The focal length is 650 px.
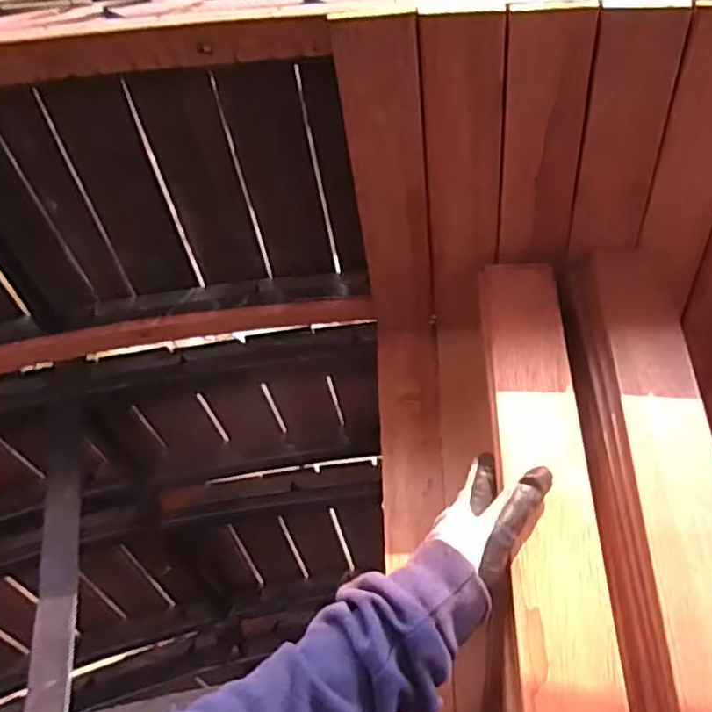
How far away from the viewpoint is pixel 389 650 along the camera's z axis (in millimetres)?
389

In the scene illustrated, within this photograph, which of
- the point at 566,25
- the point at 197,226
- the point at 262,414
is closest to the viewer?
the point at 566,25

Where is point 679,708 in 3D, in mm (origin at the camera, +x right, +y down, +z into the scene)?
(199, 218, 374)

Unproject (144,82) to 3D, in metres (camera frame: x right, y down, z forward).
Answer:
(-0.177, -0.234, 0.597)

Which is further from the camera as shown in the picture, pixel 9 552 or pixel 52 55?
pixel 9 552

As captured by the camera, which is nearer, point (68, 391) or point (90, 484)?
point (68, 391)

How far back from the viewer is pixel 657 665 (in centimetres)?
40.2

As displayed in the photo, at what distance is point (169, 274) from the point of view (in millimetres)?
748

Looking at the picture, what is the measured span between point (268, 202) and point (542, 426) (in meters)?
0.369

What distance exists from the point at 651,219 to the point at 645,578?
1.069 ft

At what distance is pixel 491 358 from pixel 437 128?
0.198 metres

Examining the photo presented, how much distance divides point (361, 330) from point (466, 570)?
0.370 meters

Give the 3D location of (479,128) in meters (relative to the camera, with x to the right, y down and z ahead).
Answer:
(0.106, -0.190, 0.542)

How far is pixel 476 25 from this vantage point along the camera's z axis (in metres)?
0.484

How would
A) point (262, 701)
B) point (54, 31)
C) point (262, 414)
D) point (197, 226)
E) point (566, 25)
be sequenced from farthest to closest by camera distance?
point (262, 414)
point (197, 226)
point (54, 31)
point (566, 25)
point (262, 701)

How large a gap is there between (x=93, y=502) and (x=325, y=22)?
0.676m

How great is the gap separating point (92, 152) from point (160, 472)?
0.430 metres

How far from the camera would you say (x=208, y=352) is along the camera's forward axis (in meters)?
0.761

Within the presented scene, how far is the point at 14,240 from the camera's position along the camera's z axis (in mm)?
667

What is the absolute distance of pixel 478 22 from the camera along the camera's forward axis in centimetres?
48.3

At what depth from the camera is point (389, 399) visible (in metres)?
0.657

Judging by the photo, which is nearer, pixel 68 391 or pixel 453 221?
pixel 453 221

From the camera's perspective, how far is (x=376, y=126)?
545 millimetres
